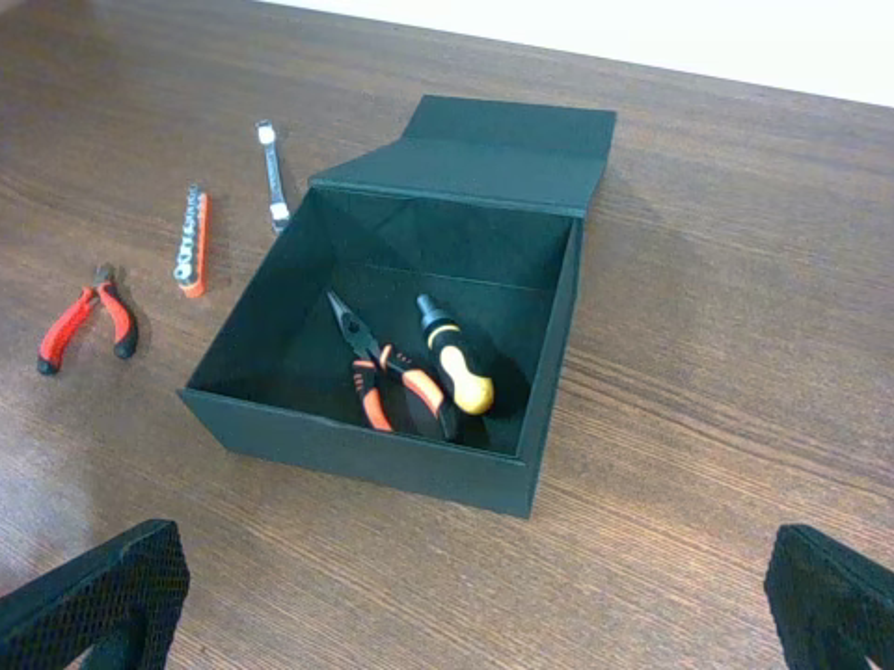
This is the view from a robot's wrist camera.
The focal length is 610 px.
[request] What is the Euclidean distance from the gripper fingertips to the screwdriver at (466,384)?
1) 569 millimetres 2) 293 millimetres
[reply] 2
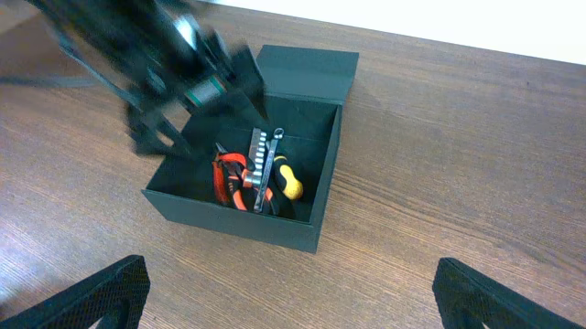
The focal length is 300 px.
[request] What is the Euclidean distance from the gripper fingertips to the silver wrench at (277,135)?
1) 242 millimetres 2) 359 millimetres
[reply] 2
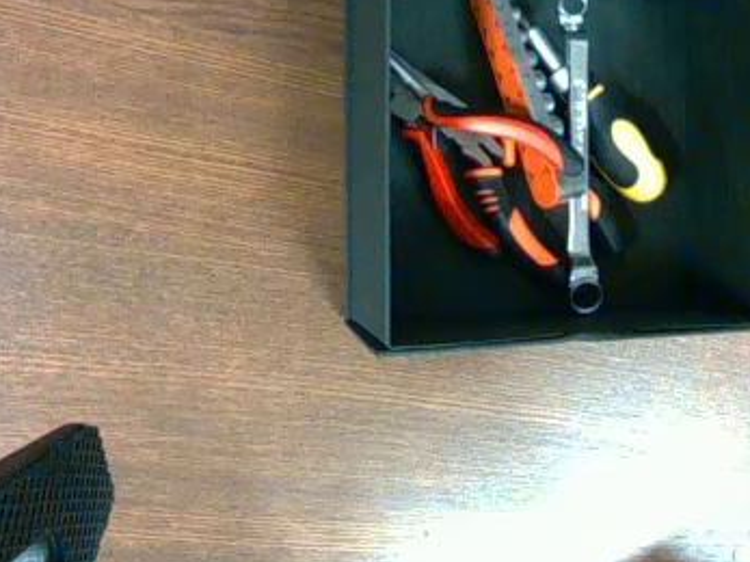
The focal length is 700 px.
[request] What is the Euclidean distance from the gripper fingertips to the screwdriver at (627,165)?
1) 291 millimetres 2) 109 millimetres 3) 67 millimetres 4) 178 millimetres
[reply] 1
